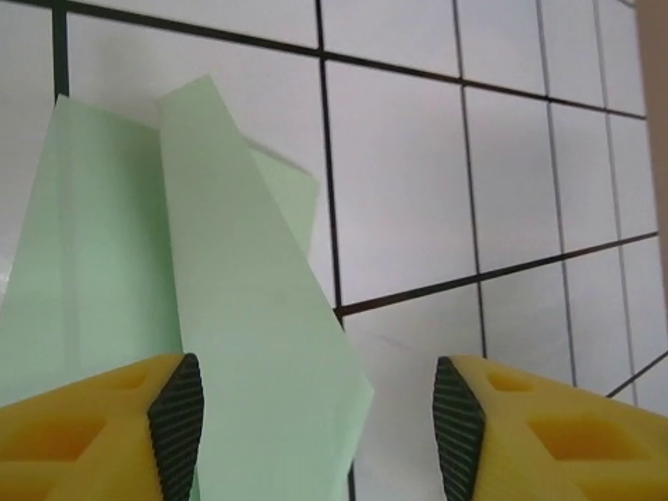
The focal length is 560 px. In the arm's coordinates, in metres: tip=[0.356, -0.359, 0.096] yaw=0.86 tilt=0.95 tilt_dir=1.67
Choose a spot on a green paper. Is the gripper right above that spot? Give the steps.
Green paper: pixel (314, 414)
Where the gripper would land: (106, 336)
Offset right in the picture: about 0.079 m
Offset up in the picture: about -0.034 m
Picture right, in the arm's axes = (cos(yaw), sin(yaw)) = (cos(0.86), sin(0.86)) = (0.652, 0.758)
Picture up, in the arm's axes = (-sin(yaw), cos(yaw)) = (-0.758, 0.652)
Move = offset right * picture right + offset up * picture up = 0.079 * (0.652, 0.758) + (-0.034) * (-0.758, 0.652) = (0.077, 0.038) m
Goal = tip + move = (0.356, -0.359) + (0.077, 0.038) = (0.433, -0.321) m
Distance to move = sqrt(0.077^2 + 0.038^2) = 0.086 m
Lined up (within 0.02 m)? 0.086 >= 0.02, so no
